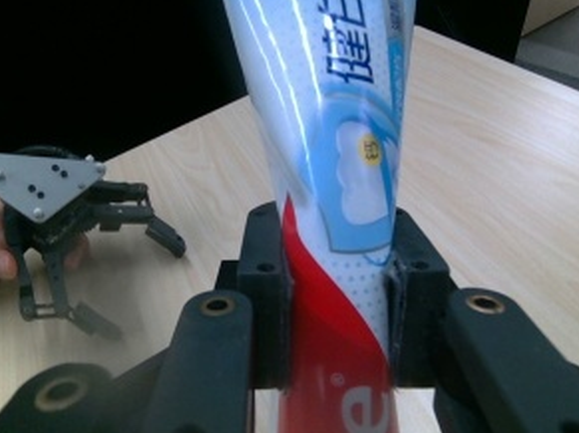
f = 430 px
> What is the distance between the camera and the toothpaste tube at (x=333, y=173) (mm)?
Maybe 79 mm.
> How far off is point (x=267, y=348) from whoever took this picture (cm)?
About 8.0 cm from the camera.
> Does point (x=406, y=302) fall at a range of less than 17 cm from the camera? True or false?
True
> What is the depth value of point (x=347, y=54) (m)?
That's 0.076 m.
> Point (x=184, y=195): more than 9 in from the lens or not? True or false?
True
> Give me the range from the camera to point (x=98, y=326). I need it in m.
The camera is 0.357 m from point (x=98, y=326).
